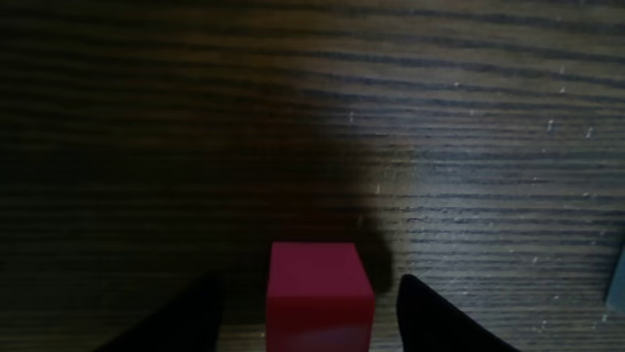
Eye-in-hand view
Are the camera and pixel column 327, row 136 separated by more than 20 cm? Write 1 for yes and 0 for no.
0

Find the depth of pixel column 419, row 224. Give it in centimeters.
About 10 cm

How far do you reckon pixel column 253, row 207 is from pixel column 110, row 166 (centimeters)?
About 4 cm

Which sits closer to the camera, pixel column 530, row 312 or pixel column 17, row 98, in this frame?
Pixel column 17, row 98

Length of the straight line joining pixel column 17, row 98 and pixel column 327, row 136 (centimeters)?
About 8 cm

